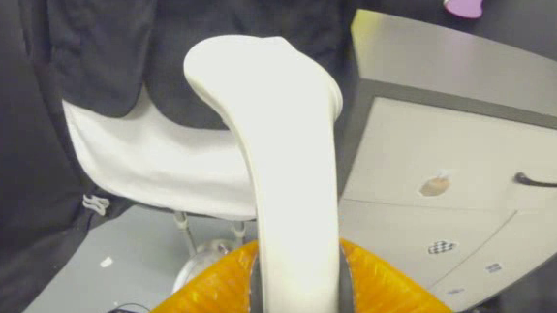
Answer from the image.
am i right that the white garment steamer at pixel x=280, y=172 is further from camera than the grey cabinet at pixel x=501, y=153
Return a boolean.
False
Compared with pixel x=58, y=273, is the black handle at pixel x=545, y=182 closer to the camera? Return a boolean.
True
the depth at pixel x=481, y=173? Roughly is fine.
Close to 29 cm.
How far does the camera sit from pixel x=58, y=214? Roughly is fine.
115 cm, roughly.
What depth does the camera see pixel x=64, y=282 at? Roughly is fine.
Its depth is about 86 cm.
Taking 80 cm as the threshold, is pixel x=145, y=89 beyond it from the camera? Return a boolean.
False
